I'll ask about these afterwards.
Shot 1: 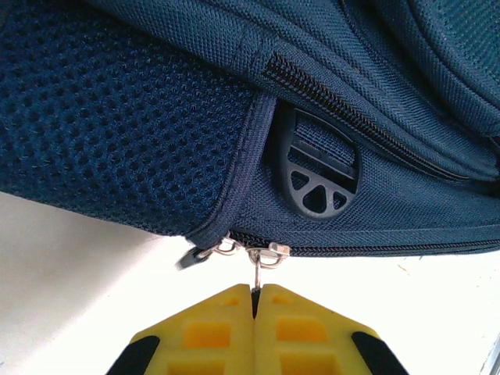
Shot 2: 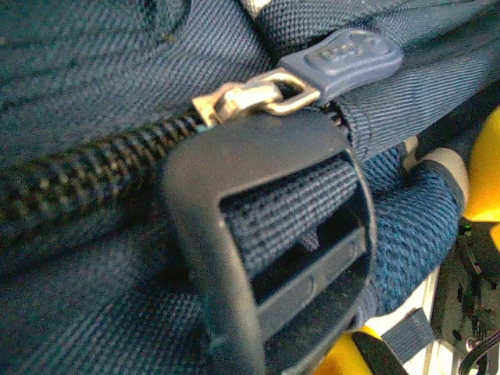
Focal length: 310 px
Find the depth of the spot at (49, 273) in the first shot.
125 millimetres
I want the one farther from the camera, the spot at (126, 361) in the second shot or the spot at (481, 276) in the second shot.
The spot at (481, 276) in the second shot
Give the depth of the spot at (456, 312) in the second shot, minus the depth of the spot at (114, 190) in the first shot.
178 millimetres
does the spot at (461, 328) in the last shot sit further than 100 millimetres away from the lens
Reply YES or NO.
YES
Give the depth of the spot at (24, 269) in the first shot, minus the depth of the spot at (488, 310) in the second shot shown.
-148 millimetres
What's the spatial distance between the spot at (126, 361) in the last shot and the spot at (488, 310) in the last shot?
326 millimetres
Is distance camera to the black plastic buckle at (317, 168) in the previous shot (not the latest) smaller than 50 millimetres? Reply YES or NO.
NO
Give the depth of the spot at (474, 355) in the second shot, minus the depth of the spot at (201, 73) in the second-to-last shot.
168 millimetres
